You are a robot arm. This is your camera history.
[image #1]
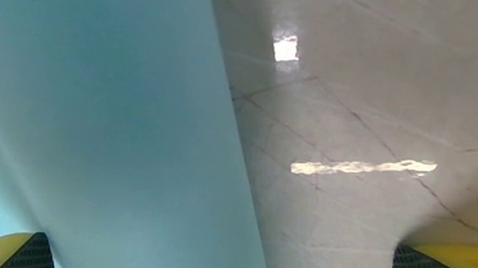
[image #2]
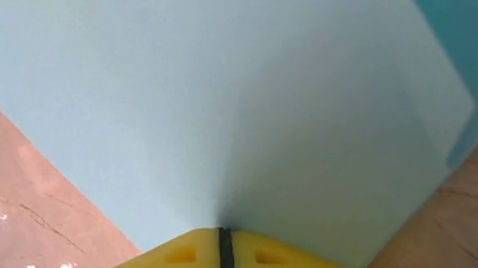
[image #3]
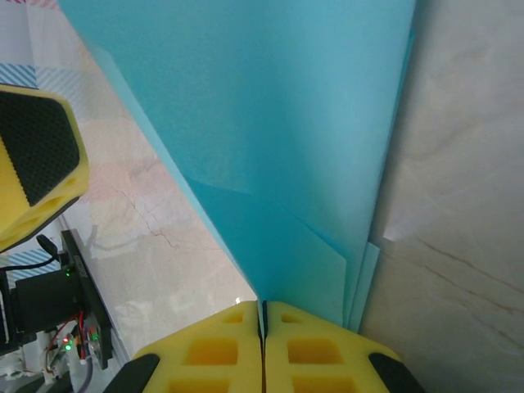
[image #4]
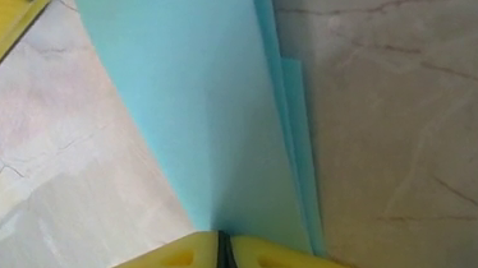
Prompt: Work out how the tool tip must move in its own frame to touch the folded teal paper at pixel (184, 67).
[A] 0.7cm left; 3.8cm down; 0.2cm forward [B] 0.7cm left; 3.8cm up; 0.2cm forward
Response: [B] 0.7cm left; 3.8cm up; 0.2cm forward

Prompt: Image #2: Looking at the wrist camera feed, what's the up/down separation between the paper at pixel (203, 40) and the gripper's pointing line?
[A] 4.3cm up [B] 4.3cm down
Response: [A] 4.3cm up

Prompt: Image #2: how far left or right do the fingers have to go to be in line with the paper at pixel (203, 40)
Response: 0.4cm left

